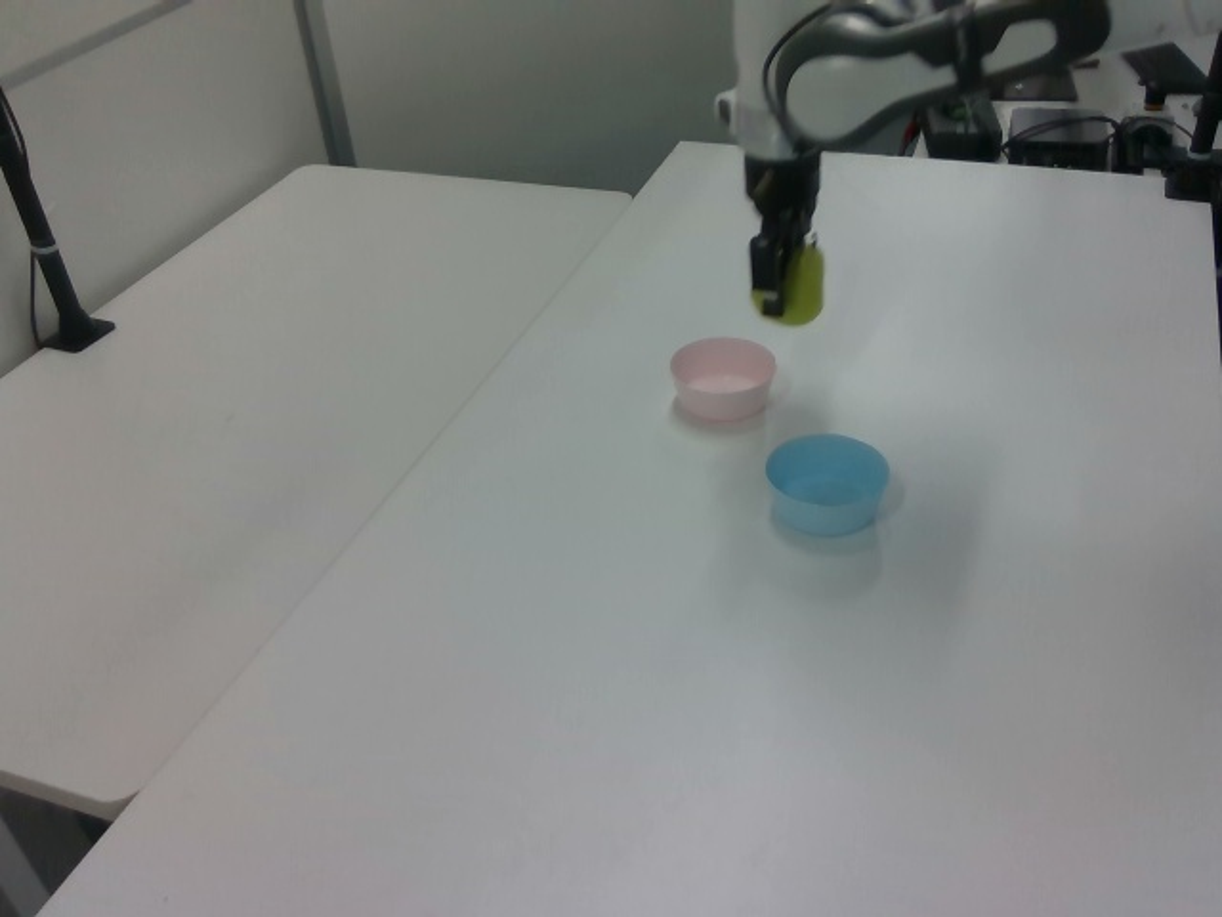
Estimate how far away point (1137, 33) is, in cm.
85.5
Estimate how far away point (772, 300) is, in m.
1.19
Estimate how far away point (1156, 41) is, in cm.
86.5
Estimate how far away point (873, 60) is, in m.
0.91
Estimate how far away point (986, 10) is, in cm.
86.7
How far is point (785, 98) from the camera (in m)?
0.96
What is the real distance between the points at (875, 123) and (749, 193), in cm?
21.8
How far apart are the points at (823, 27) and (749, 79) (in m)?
0.13
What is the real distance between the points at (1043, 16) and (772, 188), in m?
0.32
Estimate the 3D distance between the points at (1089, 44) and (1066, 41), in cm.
1.7
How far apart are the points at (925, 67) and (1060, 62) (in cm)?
9.8
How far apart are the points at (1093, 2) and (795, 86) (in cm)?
22.5
